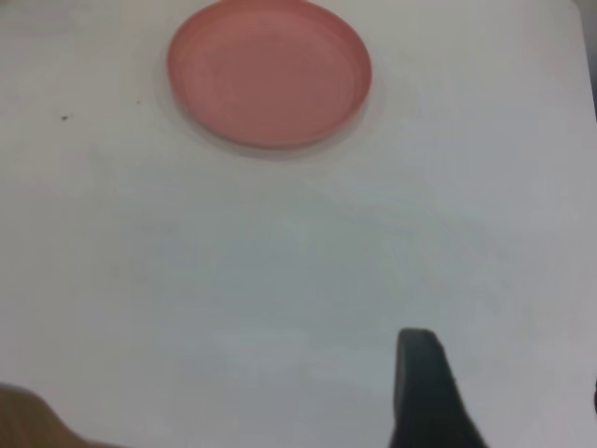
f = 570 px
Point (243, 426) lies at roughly 407 mm from the camera.
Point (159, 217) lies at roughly 488 mm from the camera.
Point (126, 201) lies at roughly 493 mm from the camera.
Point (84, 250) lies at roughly 466 mm from the camera.
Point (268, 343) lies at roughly 438 mm from the camera.
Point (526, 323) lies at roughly 464 mm from the camera.
